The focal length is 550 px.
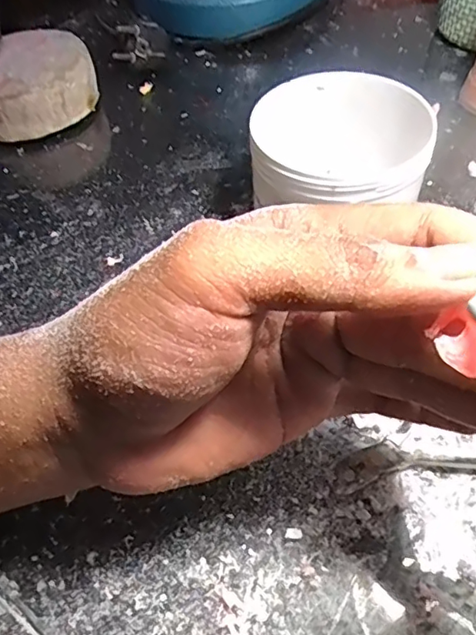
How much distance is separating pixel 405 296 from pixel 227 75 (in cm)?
35.5

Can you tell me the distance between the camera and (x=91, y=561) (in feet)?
0.694

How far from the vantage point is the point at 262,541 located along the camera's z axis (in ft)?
0.697

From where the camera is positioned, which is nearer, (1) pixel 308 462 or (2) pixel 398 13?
(1) pixel 308 462

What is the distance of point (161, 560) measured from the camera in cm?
21.0

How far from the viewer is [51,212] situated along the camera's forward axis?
342mm

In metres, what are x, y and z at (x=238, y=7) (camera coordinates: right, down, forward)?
(0.000, -0.240, 0.433)

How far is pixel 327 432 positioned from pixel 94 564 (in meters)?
0.110

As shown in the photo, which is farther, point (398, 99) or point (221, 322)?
point (398, 99)

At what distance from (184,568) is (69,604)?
1.77 inches

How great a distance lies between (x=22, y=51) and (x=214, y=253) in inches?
13.70

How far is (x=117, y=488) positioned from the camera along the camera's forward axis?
0.167 m

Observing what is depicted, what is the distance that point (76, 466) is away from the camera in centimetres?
16.5

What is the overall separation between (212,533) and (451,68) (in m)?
0.377

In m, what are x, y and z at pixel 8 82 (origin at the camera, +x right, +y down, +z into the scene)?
(-0.148, -0.151, 0.356)

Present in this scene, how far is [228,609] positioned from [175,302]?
0.431 feet

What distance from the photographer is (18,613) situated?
204mm

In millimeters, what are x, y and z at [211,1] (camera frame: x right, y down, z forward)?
(-20, -243, 431)

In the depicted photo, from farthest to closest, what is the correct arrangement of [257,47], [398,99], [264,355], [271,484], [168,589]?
1. [257,47]
2. [398,99]
3. [271,484]
4. [168,589]
5. [264,355]

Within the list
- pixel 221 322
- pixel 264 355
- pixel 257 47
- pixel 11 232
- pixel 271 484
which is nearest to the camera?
pixel 221 322

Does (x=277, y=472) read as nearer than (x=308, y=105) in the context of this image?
Yes

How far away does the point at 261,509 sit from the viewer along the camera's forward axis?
22.0 cm

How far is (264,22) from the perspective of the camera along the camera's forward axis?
448mm
